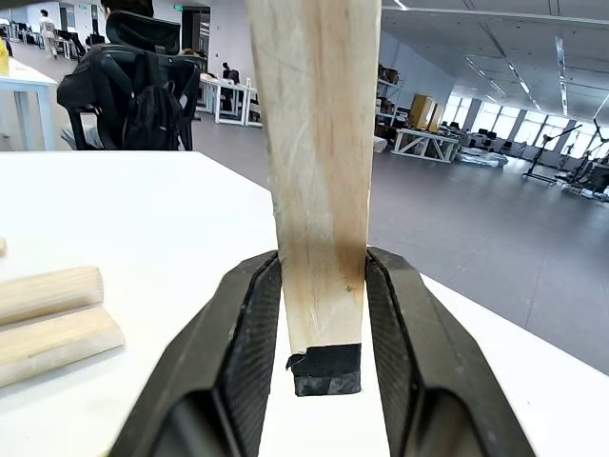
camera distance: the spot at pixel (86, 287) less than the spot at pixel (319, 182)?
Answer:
No.
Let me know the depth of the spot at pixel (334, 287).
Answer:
Approximately 10.0 cm.
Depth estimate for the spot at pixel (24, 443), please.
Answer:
Approximately 17.0 cm.
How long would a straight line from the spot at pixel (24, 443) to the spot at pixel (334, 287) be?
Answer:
Approximately 22.3 cm.
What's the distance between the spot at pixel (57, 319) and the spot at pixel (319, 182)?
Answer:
Approximately 25.8 cm.
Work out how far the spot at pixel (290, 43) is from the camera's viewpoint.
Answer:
Approximately 7.6 cm.
